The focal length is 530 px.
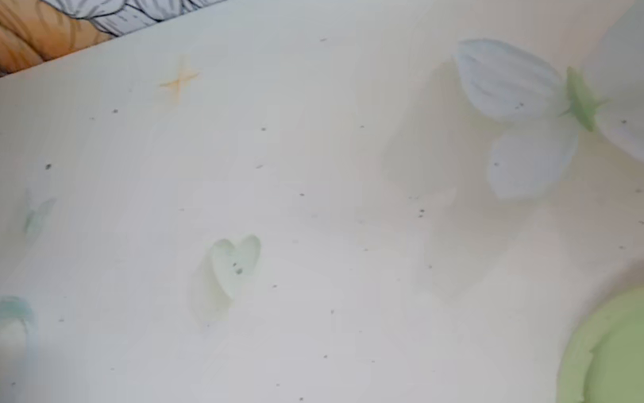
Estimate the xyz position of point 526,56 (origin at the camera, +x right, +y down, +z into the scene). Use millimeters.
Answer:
(95, -61, 240)

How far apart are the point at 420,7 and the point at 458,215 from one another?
111 millimetres

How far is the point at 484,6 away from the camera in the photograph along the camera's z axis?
261mm

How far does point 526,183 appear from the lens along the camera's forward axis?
22.3cm

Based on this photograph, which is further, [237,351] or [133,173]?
[133,173]

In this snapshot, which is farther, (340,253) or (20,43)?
(20,43)

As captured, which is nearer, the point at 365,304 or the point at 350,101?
the point at 365,304

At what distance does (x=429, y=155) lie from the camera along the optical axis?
251 millimetres

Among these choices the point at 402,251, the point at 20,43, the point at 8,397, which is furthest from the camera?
the point at 20,43

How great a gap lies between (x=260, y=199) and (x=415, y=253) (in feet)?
0.319

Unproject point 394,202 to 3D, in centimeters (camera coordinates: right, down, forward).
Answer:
(3.6, 0.1, 25.4)

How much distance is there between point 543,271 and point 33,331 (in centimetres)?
31.9

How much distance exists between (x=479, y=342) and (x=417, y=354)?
2.7cm

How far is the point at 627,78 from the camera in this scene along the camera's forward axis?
21.4cm

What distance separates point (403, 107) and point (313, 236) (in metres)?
0.076

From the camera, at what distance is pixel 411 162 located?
0.838 feet

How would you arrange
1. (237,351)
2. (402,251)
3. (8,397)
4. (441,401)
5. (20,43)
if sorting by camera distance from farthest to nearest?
1. (20,43)
2. (8,397)
3. (237,351)
4. (402,251)
5. (441,401)

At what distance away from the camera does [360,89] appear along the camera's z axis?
11.24 inches

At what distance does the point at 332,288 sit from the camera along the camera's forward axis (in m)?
0.257

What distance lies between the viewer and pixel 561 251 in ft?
0.678

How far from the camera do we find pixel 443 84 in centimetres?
25.9

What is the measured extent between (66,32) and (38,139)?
0.081 meters

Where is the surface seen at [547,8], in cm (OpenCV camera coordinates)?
(10.6, -8.3, 24.2)
